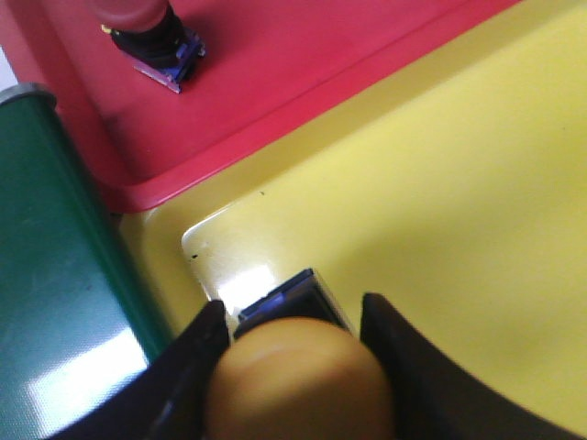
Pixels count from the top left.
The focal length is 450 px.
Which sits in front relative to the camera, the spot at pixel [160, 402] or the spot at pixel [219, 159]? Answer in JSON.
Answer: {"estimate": "spot at pixel [160, 402]"}
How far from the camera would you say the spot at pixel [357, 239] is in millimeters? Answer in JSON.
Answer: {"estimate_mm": 251}
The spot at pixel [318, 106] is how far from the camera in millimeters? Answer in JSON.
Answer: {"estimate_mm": 233}
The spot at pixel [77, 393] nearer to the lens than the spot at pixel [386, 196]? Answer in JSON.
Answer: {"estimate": true}
